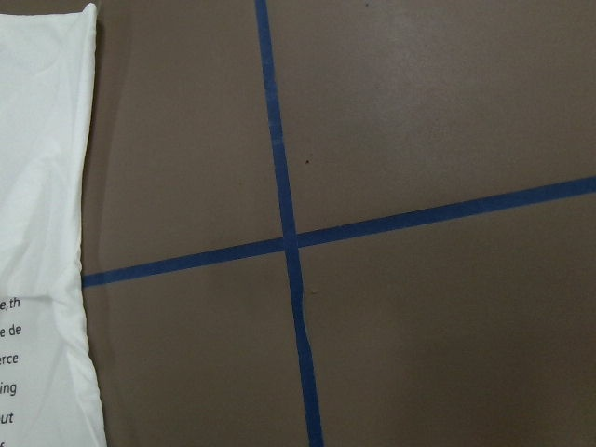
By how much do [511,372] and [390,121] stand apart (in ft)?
0.592

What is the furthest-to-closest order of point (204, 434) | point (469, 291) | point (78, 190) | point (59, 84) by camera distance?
1. point (59, 84)
2. point (78, 190)
3. point (204, 434)
4. point (469, 291)

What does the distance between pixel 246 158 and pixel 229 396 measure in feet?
0.568

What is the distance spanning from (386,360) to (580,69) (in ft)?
0.749

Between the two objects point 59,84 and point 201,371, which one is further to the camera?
point 59,84

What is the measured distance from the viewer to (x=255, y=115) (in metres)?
0.337

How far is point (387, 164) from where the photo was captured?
0.302 metres

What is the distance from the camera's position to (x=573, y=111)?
0.907 ft

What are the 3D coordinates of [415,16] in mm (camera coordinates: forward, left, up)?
(318, -86, 152)

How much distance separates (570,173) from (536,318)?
94 millimetres

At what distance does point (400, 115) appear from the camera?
12.05 inches

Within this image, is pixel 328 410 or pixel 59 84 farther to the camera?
pixel 59 84

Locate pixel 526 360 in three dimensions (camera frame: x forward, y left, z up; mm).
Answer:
(256, -136, -83)

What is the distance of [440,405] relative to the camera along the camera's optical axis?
264mm

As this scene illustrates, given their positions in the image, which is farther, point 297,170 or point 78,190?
point 78,190

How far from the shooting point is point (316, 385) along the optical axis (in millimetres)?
285

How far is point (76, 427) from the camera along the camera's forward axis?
12.57 inches

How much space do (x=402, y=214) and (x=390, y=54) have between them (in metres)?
0.121

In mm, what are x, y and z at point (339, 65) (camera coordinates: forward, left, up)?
(326, -31, 119)

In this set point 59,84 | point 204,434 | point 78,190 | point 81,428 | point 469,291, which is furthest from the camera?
point 59,84

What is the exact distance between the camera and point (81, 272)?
1.147ft

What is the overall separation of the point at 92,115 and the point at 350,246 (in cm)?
25.8

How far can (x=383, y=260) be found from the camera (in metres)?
0.290
